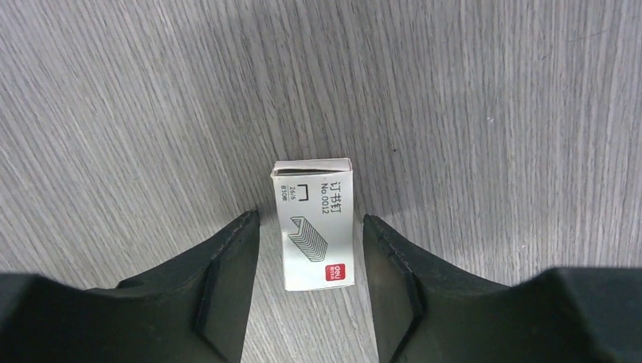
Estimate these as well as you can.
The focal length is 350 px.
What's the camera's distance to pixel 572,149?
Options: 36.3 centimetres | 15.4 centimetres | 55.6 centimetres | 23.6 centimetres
15.4 centimetres
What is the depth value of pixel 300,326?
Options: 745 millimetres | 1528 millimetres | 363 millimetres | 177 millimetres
177 millimetres
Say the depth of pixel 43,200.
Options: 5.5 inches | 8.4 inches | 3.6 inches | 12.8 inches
5.5 inches
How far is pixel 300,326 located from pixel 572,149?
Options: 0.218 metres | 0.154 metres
0.154 metres
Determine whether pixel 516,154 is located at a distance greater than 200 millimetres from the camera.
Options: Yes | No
No
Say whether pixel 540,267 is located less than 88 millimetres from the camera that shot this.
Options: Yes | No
No
